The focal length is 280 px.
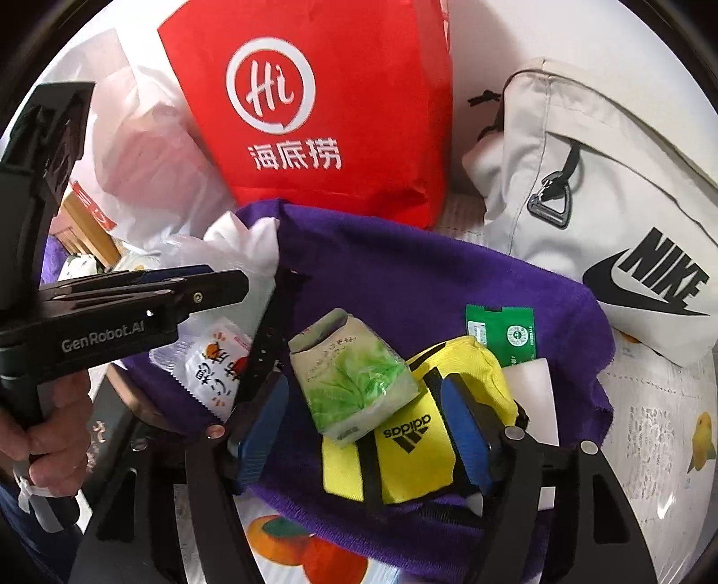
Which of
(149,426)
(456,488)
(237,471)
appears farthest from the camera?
(149,426)

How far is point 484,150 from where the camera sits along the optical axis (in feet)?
0.613

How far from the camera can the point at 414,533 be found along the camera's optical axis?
4.32 inches

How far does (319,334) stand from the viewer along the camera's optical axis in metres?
0.167

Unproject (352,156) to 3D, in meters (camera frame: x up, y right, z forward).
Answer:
(0.111, -0.009, 0.184)

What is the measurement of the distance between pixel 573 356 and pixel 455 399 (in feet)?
0.366

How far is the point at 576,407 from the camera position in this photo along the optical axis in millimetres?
122

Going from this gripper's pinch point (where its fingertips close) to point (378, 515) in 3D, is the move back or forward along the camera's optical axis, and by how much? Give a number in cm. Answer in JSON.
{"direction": "back", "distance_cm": 1.9}

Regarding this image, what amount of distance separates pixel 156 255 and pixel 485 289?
412mm

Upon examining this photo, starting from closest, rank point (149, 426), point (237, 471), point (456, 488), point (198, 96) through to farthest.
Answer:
point (237, 471) → point (456, 488) → point (149, 426) → point (198, 96)

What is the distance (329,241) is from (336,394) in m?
0.152

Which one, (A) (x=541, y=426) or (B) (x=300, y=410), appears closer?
(A) (x=541, y=426)

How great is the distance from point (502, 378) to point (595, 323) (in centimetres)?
11.0

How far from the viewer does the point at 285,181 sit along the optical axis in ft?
0.755

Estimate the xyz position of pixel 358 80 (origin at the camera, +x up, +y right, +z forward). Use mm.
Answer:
(141, -4, 131)

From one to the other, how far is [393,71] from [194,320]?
0.723ft

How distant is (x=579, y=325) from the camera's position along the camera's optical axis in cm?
15.0

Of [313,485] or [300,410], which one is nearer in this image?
[313,485]

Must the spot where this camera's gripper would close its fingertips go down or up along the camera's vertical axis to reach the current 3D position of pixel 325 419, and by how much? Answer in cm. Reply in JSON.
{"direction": "down", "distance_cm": 1.9}

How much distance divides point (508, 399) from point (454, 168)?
0.807ft

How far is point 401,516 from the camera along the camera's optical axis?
0.110 metres

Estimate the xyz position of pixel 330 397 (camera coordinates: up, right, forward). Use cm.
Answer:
(-4.6, -1.7, 13.3)

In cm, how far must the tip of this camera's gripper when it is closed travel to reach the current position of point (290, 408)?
7.8

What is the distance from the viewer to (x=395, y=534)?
10.7cm

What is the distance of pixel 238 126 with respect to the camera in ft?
0.614

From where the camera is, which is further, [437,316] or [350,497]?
[437,316]

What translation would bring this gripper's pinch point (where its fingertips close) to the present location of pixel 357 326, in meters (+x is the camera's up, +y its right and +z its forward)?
(0.024, -0.005, 0.037)
